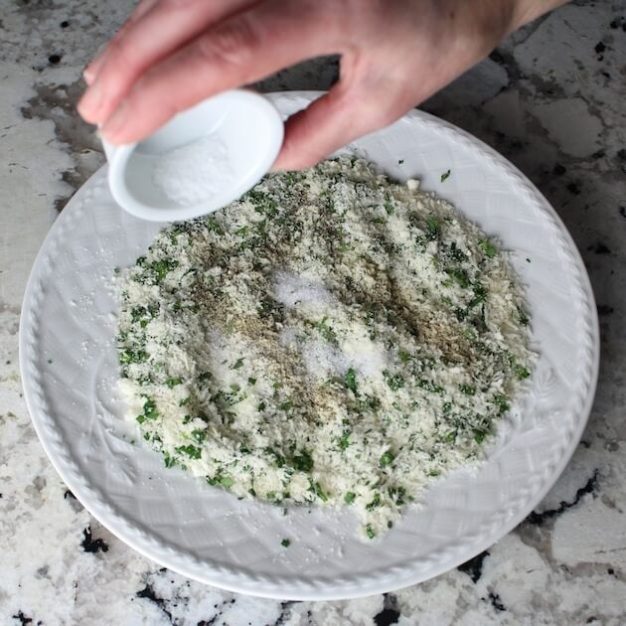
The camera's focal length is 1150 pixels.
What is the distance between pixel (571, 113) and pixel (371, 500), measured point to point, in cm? about 25.6 centimetres
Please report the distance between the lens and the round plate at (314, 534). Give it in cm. about 47.4 centimetres
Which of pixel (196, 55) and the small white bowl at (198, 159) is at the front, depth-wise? pixel (196, 55)
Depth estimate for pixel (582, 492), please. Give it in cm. about 52.0 centimetres
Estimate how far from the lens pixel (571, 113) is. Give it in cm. about 61.3 centimetres
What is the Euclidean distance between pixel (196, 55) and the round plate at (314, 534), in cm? about 20.8 centimetres
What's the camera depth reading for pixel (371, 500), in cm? about 47.5 centimetres
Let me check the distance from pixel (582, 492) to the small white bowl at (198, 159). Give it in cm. about 23.1 centimetres
